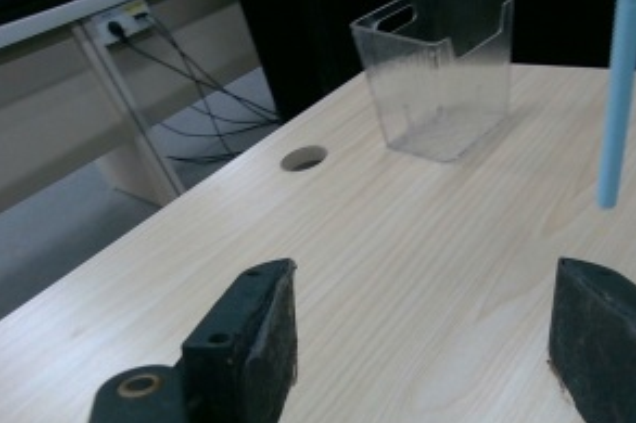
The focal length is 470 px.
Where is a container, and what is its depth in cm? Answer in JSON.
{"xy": [437, 74], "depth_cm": 35.4}
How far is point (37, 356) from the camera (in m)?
0.322
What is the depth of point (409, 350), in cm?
27.2
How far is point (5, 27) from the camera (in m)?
1.041
